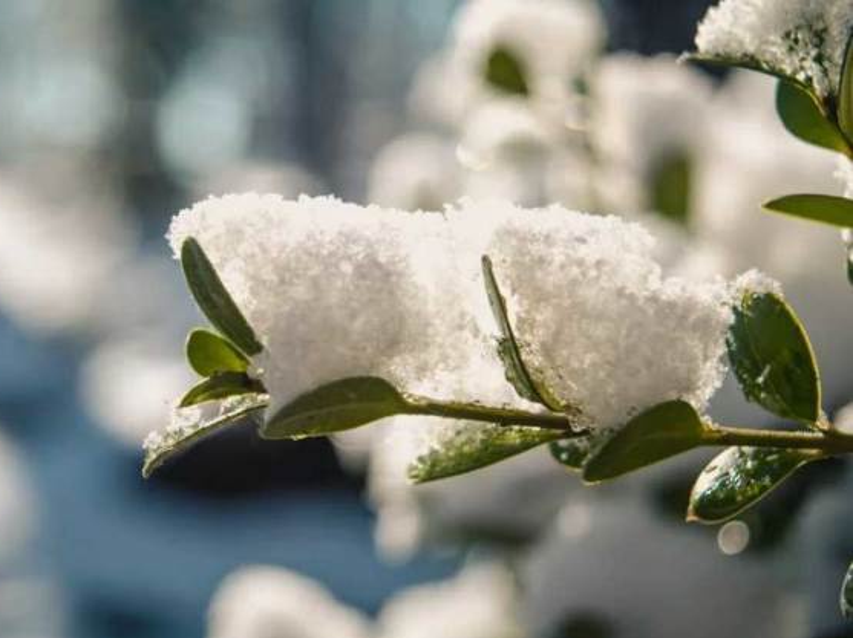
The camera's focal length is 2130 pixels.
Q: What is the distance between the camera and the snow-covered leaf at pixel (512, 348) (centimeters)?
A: Around 24.4 cm.
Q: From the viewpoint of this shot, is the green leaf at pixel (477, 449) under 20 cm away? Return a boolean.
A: False
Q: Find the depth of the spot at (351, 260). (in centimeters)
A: Around 24.6 cm.
